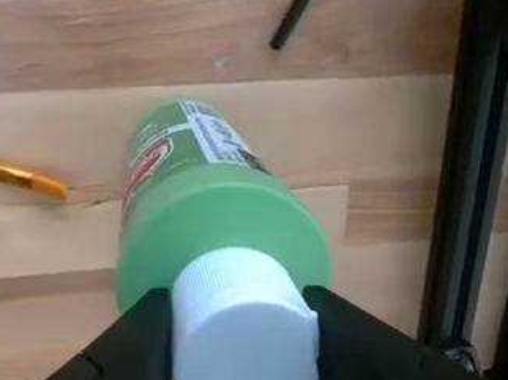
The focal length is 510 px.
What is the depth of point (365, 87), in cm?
23.5
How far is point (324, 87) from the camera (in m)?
0.233
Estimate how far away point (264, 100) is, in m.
0.233
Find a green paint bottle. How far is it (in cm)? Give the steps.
Location: (223, 242)
Endpoints: (120, 256), (330, 275)
Span in pixels = sqrt((330 - 120)^2 + (275 - 256)^2) = 211 px
Real span: about 4.4 cm
Distance from the camera = focal length * real span / span in pixels = 510 * 4.4 / 211 = 10.6 cm
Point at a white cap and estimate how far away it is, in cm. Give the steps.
Location: (243, 319)
Endpoints: (174, 338), (316, 338)
Span in pixels = 316 - 174 = 142 px
Real span: about 2.4 cm
Distance from the camera = focal length * real span / span in pixels = 510 * 2.4 / 142 = 8.6 cm
